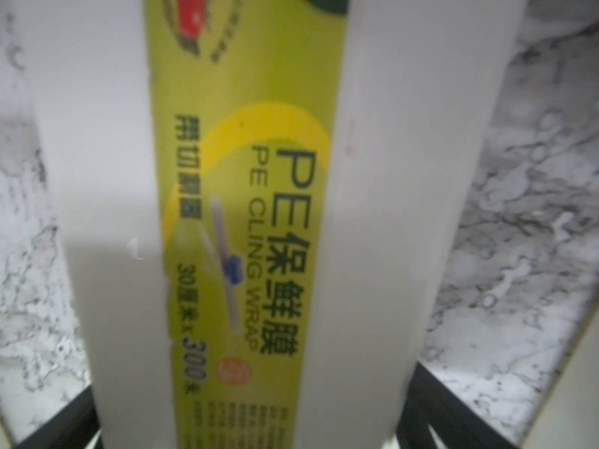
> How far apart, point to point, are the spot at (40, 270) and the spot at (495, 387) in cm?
~18.1 centimeters
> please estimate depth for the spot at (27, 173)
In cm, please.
~7.2 centimeters
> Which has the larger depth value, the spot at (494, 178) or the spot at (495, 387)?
the spot at (495, 387)
